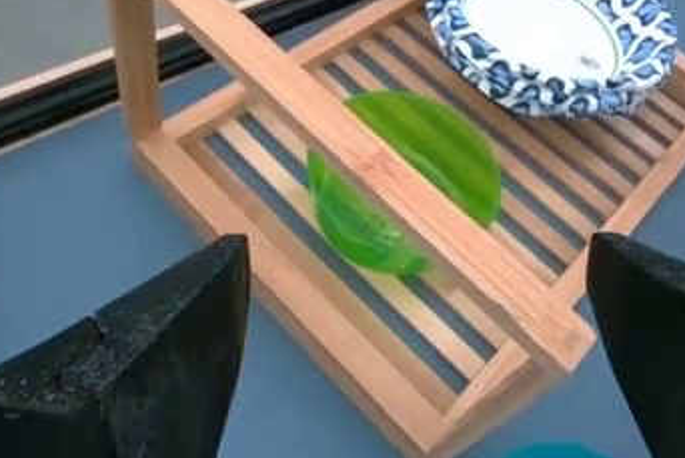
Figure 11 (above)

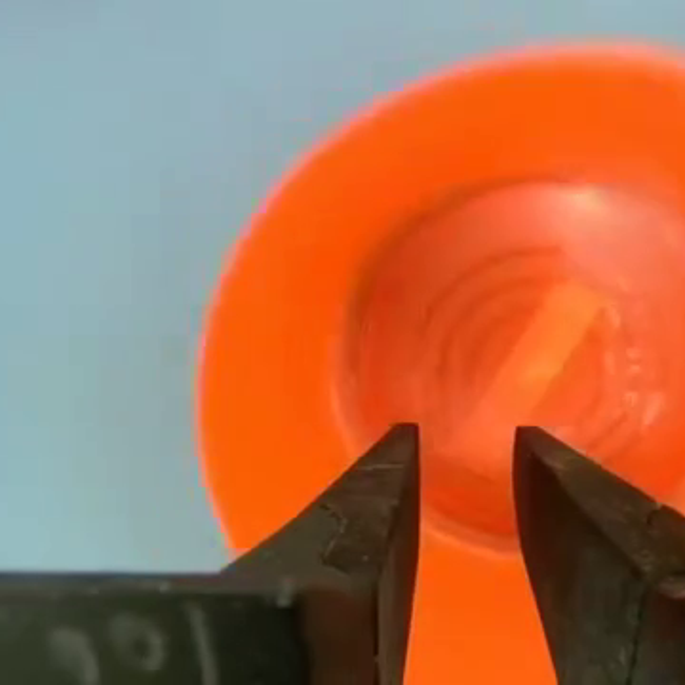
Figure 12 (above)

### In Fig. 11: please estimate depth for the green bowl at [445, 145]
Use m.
0.42

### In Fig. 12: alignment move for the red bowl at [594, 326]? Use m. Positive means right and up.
[+0.03, +0.01]

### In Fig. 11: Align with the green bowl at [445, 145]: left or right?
right

